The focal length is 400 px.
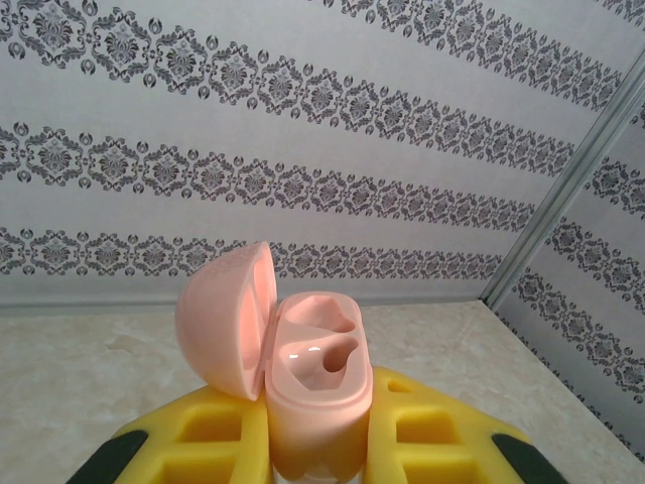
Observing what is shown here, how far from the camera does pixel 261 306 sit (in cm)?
8.9

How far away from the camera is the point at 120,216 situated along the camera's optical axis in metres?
0.513

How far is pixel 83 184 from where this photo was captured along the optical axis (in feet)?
1.552

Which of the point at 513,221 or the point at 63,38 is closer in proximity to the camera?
the point at 63,38

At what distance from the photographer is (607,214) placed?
744mm

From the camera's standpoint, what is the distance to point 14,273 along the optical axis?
50.3 cm

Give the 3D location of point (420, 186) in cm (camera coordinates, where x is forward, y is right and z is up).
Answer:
(68.0, 18.0, 10.2)

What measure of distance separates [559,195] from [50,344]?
917 millimetres

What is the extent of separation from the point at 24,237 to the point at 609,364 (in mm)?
966

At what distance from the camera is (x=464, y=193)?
72.9 cm

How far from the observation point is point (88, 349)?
48.7cm

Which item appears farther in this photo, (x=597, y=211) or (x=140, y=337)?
(x=597, y=211)

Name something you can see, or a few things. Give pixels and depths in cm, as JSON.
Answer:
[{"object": "pink charging case", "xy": [314, 398], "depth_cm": 6.7}]

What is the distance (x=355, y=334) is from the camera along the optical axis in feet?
0.284

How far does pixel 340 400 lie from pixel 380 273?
715mm

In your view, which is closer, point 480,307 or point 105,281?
point 105,281

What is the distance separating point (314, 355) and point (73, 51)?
17.93 inches

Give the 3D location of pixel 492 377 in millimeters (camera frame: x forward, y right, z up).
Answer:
(684, 307, -230)
